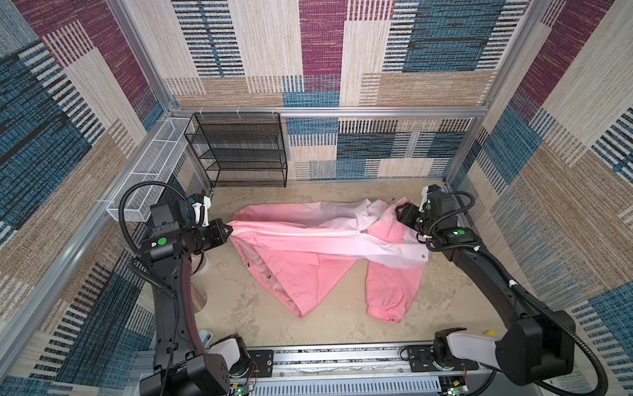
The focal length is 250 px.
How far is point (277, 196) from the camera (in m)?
1.172
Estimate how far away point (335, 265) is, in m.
0.936
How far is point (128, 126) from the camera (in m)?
0.751
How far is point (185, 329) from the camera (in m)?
0.403
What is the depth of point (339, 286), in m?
0.896
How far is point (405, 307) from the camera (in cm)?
82.3
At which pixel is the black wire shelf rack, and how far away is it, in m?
(235, 149), 1.119 m
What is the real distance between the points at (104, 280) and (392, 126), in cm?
109.4
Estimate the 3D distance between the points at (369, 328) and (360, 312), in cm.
5.5
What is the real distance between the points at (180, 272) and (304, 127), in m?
0.764
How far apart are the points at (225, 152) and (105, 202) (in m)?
0.542
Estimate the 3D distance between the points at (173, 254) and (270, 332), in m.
0.482
